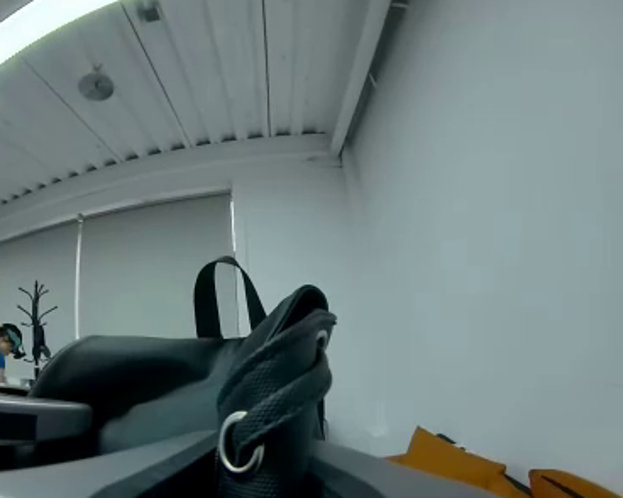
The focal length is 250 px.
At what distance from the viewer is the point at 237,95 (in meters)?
1.90

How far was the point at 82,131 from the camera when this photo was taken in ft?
5.48

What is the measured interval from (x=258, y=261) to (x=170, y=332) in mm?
1049

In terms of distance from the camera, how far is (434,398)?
1.19m

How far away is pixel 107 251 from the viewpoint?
215.1 centimetres

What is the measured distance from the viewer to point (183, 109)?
6.180ft

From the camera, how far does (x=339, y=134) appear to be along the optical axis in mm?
2213

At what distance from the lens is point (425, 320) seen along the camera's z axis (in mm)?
1358

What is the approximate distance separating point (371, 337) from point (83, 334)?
111.98 inches

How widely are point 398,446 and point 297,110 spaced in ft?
8.79

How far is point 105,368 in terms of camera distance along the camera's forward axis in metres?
0.13

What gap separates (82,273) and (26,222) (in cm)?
116.4

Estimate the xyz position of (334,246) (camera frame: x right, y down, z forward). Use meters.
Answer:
(0.194, -0.024, 2.246)

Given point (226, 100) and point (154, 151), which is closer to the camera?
point (226, 100)

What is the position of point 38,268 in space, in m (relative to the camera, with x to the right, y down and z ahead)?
(-3.172, 0.023, 1.986)

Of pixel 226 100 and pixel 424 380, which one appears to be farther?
pixel 226 100

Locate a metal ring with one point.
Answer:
(237, 444)
